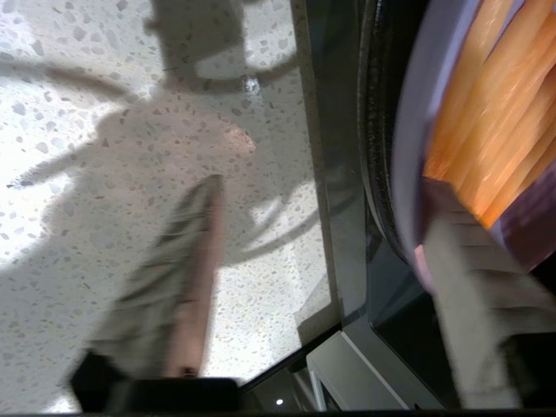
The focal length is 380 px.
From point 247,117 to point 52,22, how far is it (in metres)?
0.083

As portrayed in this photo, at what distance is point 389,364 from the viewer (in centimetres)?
21.7

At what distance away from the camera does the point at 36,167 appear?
0.481 feet

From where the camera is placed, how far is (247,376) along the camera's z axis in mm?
290

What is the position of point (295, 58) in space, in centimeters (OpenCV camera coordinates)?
(0.8, -6.9, 17.5)

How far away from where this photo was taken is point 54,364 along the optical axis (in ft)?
0.648

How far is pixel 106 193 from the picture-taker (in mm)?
165

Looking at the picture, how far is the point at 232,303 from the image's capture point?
9.47 inches

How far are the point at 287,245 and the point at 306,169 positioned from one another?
52 mm

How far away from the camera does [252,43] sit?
163 millimetres

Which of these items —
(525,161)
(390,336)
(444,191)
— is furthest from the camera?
(390,336)

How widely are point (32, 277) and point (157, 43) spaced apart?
0.378 ft

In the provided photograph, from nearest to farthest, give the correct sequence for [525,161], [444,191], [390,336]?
[444,191], [525,161], [390,336]

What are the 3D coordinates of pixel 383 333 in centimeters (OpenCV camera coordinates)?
(6.2, 7.3, 21.8)

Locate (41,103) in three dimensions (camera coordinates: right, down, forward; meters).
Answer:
(-0.085, -0.038, 0.137)

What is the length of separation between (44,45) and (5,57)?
1.3cm

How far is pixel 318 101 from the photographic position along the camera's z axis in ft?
0.628

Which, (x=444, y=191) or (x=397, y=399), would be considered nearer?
(x=444, y=191)

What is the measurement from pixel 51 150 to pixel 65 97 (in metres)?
0.022

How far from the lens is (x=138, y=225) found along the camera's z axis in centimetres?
18.1

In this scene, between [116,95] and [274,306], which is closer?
[116,95]
